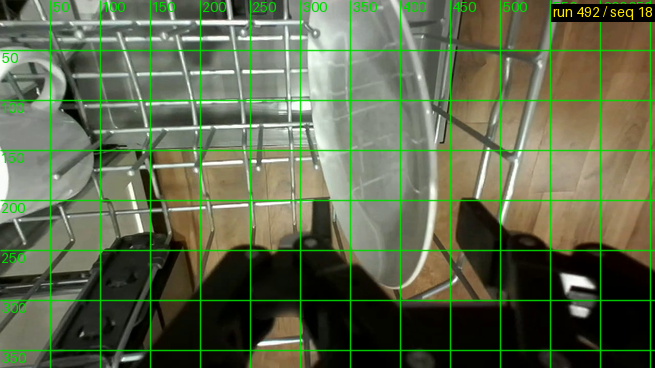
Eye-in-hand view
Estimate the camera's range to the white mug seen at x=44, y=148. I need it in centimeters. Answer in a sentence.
The z-distance from the camera to the white mug seen at x=44, y=148 is 25.5 cm.
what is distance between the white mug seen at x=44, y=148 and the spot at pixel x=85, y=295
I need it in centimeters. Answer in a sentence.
distance from the white mug seen at x=44, y=148 to the spot at pixel x=85, y=295 is roughly 12.0 cm
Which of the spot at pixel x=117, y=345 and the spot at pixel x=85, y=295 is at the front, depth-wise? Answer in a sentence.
Between the spot at pixel x=85, y=295 and the spot at pixel x=117, y=345, the nearer to the camera turns out to be the spot at pixel x=117, y=345.
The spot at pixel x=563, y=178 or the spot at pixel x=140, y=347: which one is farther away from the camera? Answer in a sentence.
Of the pair the spot at pixel x=563, y=178 and the spot at pixel x=140, y=347, the one farther out is the spot at pixel x=563, y=178.
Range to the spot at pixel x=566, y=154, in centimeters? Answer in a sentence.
The camera is separated from the spot at pixel x=566, y=154 by 105.4 cm.
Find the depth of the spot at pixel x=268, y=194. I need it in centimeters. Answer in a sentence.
The depth of the spot at pixel x=268, y=194 is 103.5 cm.
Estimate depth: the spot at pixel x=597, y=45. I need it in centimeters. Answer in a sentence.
Relative to the camera, the spot at pixel x=597, y=45 sits at a depth of 92.9 cm.
